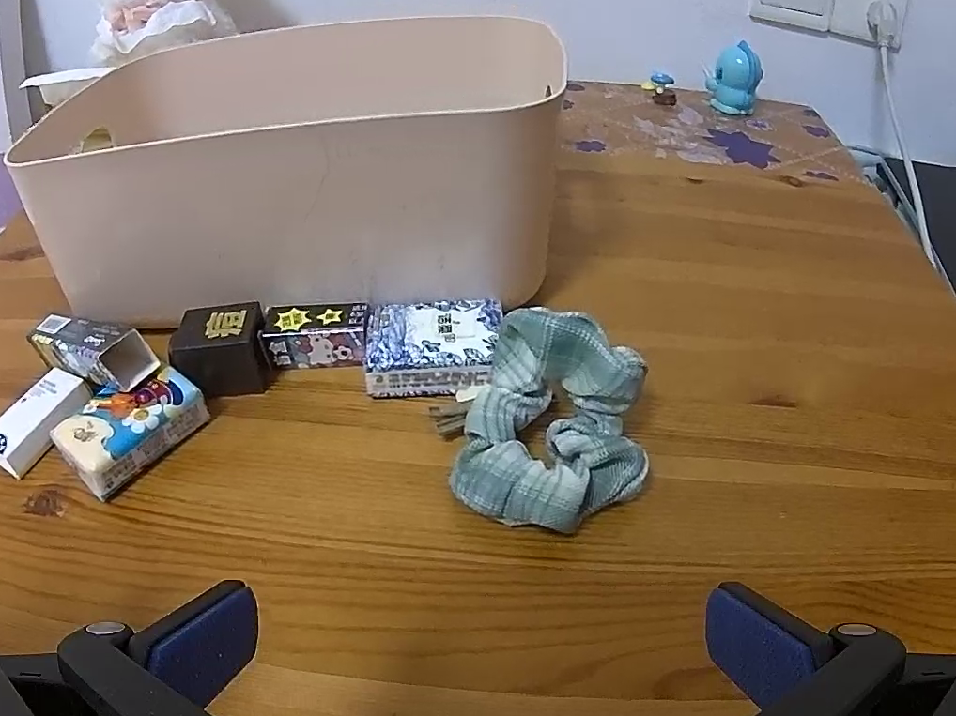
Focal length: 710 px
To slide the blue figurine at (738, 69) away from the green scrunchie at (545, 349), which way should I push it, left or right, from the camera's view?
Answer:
right
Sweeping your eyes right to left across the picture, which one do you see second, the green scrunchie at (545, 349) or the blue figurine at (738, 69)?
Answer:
the green scrunchie
